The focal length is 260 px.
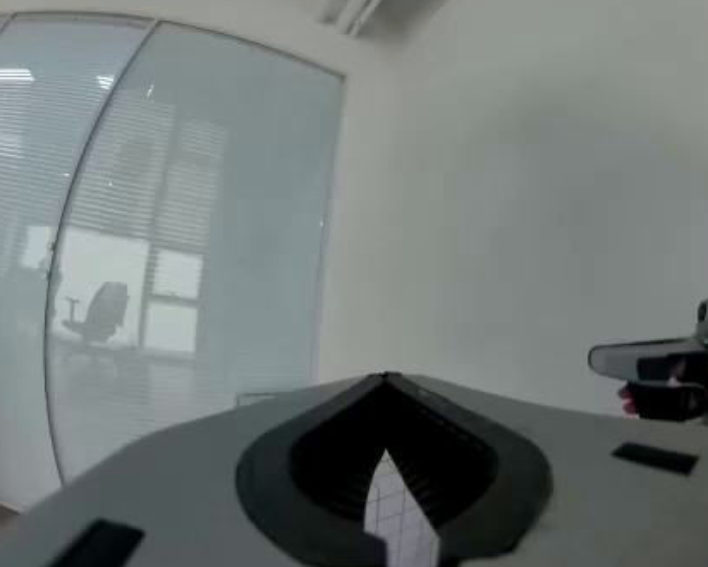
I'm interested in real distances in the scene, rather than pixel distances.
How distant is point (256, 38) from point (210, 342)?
4.669 feet

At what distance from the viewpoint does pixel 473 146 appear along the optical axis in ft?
2.457

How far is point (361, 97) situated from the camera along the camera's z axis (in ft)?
3.924

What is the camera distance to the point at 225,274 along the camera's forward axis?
3.069ft

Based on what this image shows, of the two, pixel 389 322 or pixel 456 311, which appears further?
pixel 389 322

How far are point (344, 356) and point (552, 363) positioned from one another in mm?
814

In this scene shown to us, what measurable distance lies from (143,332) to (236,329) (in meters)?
0.340

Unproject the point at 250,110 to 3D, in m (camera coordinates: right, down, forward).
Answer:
(-0.473, -0.741, 0.956)

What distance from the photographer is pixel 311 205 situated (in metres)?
1.082

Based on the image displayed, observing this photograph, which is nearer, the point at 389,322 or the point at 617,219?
the point at 617,219

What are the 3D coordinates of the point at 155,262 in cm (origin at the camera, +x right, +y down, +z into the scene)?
(-71.6, -6.0, 82.4)

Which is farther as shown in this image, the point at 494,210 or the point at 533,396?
the point at 494,210

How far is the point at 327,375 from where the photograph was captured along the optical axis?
109.5 cm

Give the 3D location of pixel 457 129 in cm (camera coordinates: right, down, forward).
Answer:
(38.5, -57.3, 81.8)

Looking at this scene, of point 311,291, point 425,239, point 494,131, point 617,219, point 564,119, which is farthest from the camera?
point 311,291

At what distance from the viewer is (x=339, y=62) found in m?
1.138

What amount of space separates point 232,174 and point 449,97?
0.946 metres

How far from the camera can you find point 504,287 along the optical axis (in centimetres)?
63.1

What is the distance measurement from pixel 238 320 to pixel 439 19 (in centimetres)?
178.7

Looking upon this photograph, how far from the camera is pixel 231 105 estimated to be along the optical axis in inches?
36.17

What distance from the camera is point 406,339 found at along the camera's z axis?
99.5 centimetres

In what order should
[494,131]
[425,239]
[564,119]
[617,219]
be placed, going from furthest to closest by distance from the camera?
1. [425,239]
2. [494,131]
3. [564,119]
4. [617,219]

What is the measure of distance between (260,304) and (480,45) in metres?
1.361
